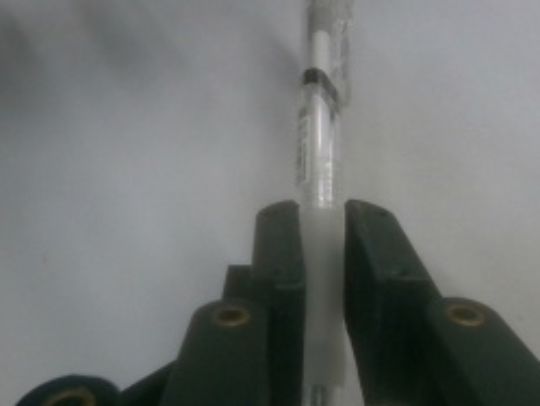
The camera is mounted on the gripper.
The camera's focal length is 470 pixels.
Which one is closer to the lens, the pen at (319,163) or the point at (211,31), in this image? Reply in plain English.
=> The pen at (319,163) is closest.
What's the depth to the point at (298,64)? Roughly is fine. Reply in plain English.
=> It's about 18 cm away.
Can you tell if the point at (519,172) is more than 30 cm away from the camera? (yes/no)
=> No.
Going by depth from the camera, is the point at (209,120) the nearer one relative to the point at (70,302)? (yes/no)
=> No.
Give the depth of the point at (532,220) relative to the camera. Roughly is fine. Reply in plain English.
=> 14 cm, roughly.
Guess how far the point at (20,187) is from the lens. Roughly is fine. Reply in plain English.
=> 15 cm, roughly.
